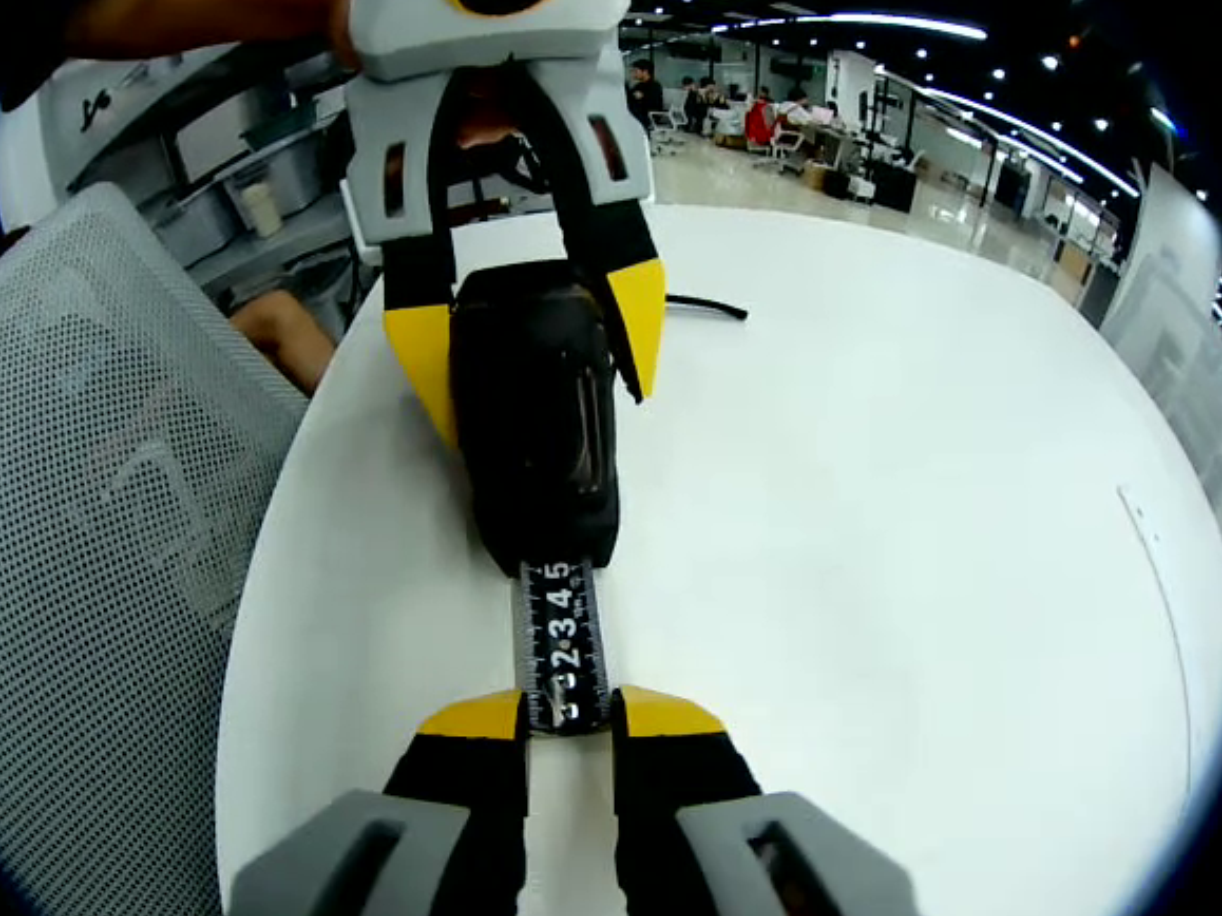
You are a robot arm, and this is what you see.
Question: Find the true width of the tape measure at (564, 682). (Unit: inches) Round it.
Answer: 1 in

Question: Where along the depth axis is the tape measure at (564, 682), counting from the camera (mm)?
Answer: 112 mm

